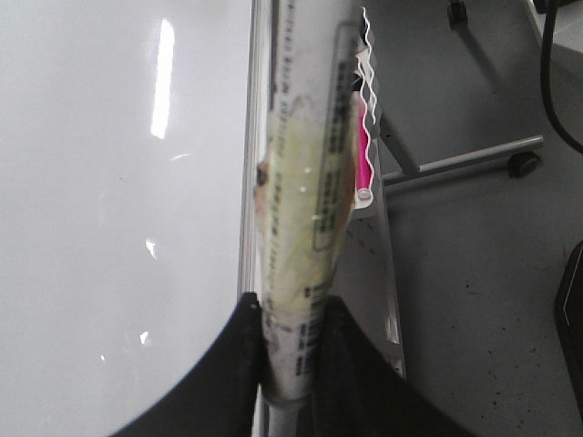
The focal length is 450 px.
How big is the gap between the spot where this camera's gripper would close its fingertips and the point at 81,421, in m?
0.18

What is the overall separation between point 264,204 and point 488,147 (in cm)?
119.9

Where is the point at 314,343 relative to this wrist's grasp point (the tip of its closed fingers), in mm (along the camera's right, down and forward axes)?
(5, -2, -20)

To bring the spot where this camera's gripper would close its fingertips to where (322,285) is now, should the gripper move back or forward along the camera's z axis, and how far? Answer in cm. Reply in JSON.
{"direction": "back", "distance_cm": 2.7}

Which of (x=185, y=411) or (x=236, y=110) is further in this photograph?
(x=236, y=110)

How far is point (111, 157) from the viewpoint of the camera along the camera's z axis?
11.57 inches

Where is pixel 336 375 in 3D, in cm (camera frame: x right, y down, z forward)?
(0.8, 3.3, 8.5)

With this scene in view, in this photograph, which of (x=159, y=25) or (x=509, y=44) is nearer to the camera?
(x=159, y=25)

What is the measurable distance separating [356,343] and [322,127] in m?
0.04

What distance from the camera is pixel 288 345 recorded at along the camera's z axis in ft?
0.31

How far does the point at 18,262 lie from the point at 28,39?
6.16 inches

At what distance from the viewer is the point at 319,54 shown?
71mm

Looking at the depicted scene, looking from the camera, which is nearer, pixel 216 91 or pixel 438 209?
pixel 216 91

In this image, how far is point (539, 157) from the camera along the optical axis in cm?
110.0

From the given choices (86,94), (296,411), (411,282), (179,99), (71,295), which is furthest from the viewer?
(411,282)

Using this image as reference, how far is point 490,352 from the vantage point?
99.1cm

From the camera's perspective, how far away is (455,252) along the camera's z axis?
43.55 inches

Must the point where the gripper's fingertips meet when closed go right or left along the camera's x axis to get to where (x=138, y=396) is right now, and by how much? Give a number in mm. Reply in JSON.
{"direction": "left", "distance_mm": 83}

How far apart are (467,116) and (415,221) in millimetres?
323

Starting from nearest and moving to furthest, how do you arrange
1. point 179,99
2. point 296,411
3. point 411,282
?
point 296,411
point 179,99
point 411,282

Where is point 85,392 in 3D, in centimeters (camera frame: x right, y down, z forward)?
(-10.9, 10.1, 23.8)

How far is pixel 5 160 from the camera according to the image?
269mm

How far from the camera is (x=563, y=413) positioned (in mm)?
890

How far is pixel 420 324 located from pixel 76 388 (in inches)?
37.80

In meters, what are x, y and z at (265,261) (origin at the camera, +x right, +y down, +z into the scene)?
(-0.005, 0.012, 0.089)

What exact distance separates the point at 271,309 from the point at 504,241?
3.613ft

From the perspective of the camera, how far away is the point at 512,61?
1231 mm
